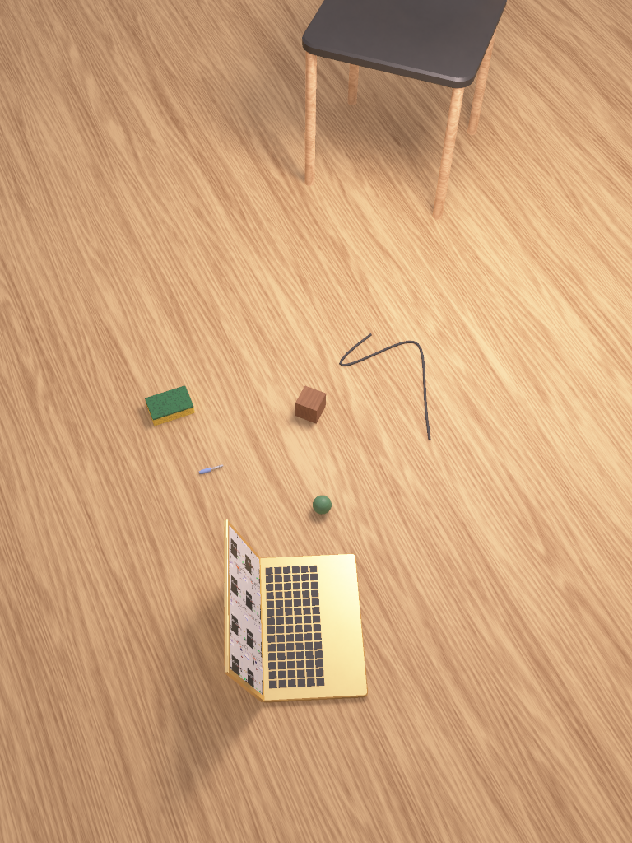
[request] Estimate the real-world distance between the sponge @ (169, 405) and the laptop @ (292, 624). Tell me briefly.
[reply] The distance is about 0.61 m.
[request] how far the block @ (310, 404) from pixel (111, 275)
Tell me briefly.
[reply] That's roughly 0.69 m.
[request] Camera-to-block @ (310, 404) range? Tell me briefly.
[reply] Approximately 2.23 m.
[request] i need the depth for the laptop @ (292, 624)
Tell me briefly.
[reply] Around 1.97 m.
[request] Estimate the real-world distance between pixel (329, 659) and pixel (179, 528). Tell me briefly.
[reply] Somewhere around 0.44 m.
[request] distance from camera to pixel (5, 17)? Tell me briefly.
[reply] It's 3.14 m away.
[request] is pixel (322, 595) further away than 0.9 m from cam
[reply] Yes.
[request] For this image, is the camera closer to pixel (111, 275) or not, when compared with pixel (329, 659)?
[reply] No.
